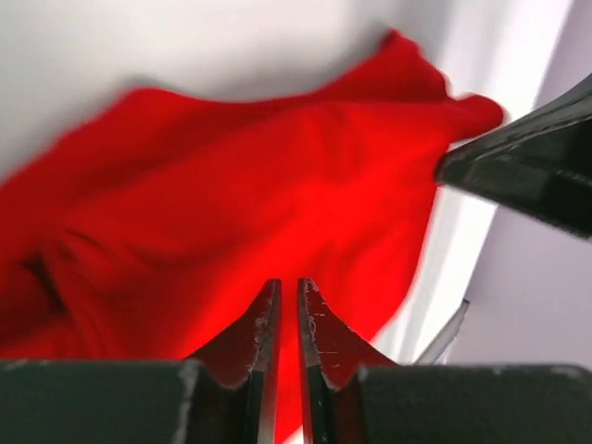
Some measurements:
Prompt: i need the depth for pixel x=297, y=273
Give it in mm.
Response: I'd estimate 199 mm.

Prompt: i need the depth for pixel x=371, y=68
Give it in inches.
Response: Approximately 8.5 in.

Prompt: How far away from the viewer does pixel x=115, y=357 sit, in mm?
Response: The camera is 131 mm from pixel x=115, y=357.

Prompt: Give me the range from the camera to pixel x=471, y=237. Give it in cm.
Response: I'd estimate 60.1 cm.

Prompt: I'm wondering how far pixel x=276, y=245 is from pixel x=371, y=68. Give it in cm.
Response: My estimate is 10.5 cm.

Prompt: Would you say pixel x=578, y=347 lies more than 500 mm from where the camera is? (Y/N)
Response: Y

